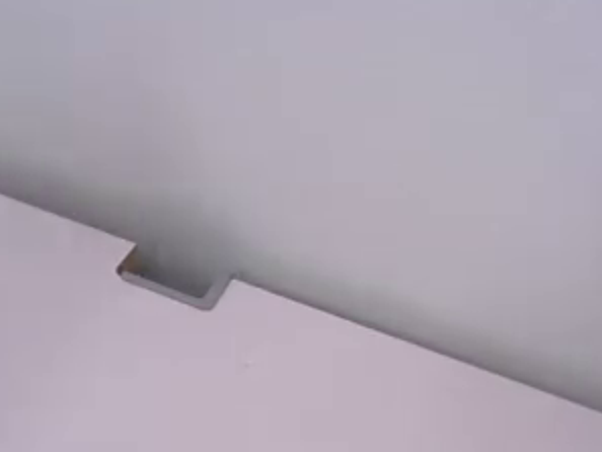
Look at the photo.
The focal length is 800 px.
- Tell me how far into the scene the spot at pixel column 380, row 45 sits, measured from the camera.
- 38.9 centimeters
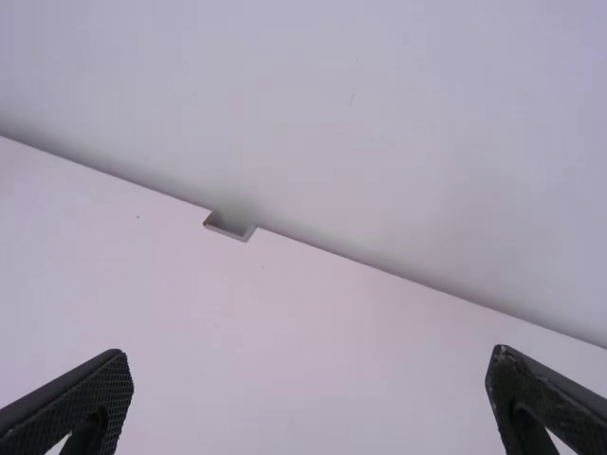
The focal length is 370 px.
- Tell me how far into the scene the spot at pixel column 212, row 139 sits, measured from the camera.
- 45.4 centimeters
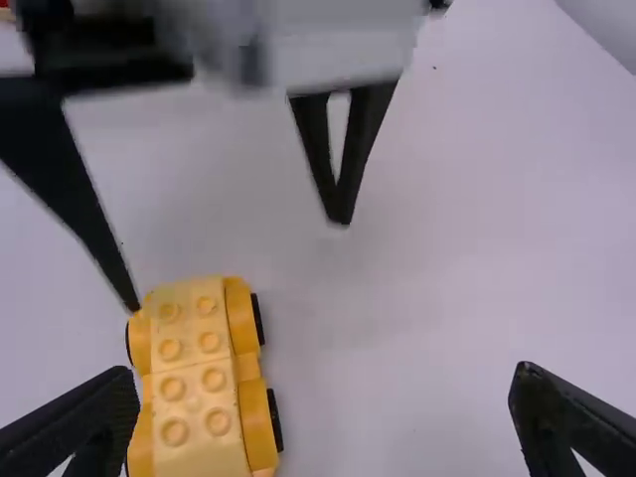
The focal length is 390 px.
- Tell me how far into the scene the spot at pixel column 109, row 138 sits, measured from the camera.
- 27.4 centimeters
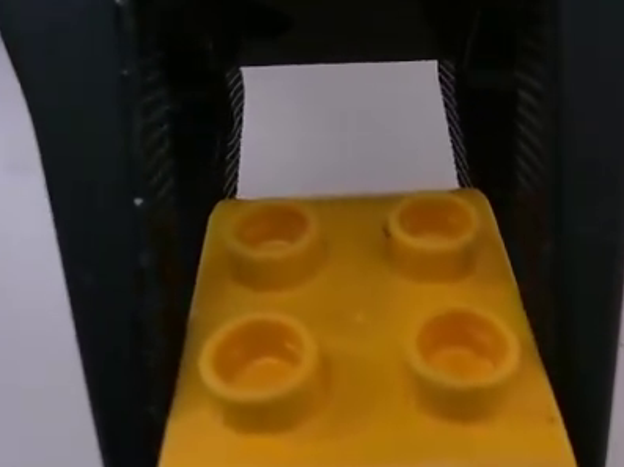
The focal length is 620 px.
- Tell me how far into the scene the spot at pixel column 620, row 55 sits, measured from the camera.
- 5.1 centimeters
